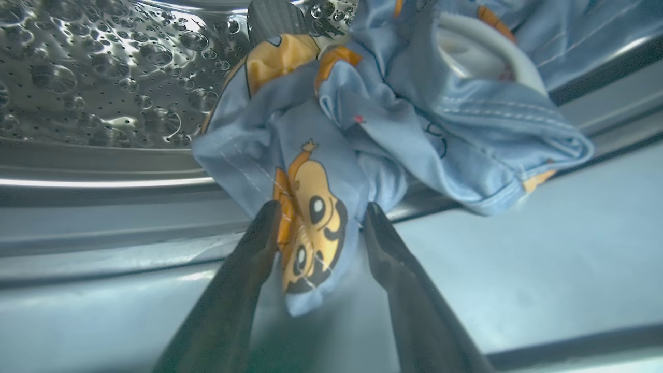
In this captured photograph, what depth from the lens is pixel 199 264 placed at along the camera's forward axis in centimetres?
11.0

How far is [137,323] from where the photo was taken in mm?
95

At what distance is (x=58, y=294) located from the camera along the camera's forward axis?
0.289ft

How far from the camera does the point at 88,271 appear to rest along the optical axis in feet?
0.309

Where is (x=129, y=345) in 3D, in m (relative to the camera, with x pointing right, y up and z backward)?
(-0.076, -0.063, -0.092)

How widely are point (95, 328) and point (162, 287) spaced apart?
0.026 meters

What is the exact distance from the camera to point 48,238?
9.1 centimetres

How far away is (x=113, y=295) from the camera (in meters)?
0.095

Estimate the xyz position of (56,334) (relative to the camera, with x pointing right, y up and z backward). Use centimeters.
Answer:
(-9.9, -5.6, -8.4)

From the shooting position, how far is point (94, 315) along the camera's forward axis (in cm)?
9.1

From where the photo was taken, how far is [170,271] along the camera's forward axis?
0.105m

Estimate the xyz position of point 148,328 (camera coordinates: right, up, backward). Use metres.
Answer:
(-0.071, -0.058, -0.096)

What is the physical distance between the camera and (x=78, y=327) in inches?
3.46
